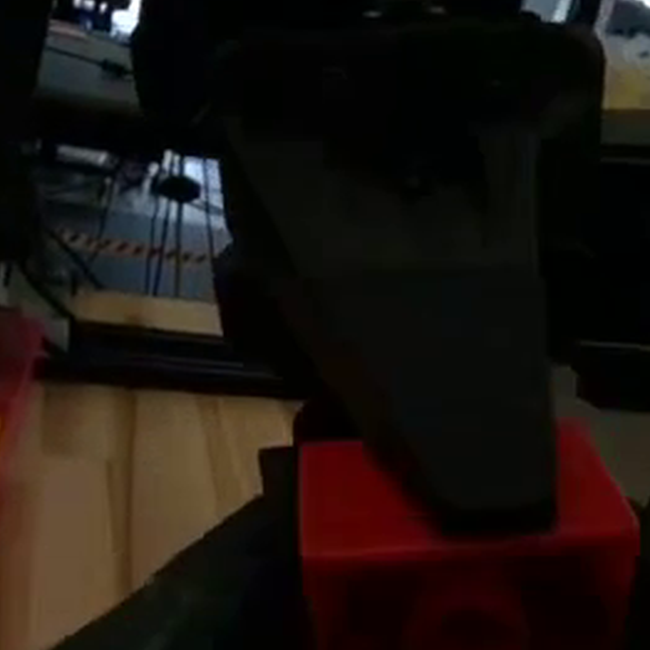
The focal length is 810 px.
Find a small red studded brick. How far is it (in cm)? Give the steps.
Location: (465, 591)
Edges: (311, 608), (630, 580)
Size in the image = sqrt((630 - 311)**2 + (608 - 580)**2) = 320 px
Actual size ~ 3.2 cm
Distance from the camera = focal length * actual size / size in the image = 810 * 3.2 / 320 = 8.1 cm
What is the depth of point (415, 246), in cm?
10.3
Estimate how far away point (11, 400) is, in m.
0.54
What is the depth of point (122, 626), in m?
0.07
